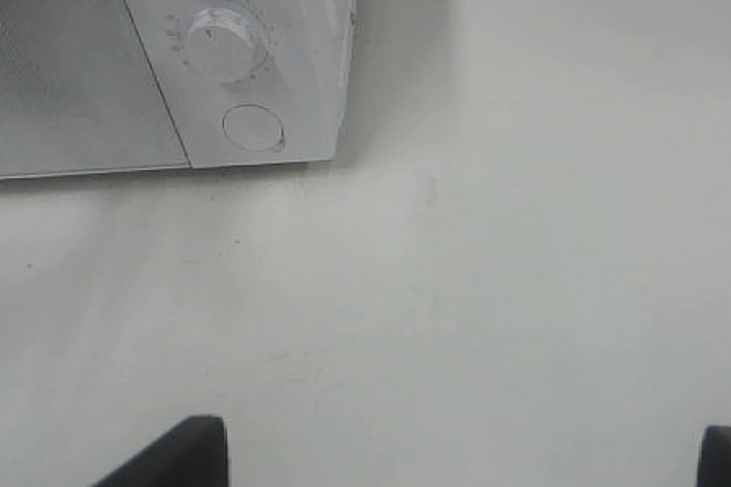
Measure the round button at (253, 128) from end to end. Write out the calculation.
Real size ≈ 3.5 cm
Opposite edges: (223, 128), (282, 128)
Size in the image = 282 - 223 = 59 px
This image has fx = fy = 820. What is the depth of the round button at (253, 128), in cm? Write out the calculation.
Depth = focal length × real size / size in the image = 820 × 3.5 / 59 = 48.6 cm
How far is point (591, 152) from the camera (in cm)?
53.4
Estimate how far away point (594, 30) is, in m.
0.624
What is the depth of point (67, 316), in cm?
47.0
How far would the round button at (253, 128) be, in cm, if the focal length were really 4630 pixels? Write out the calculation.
Depth = focal length × real size / size in the image = 4630 × 3.5 / 59 = 274.7 cm
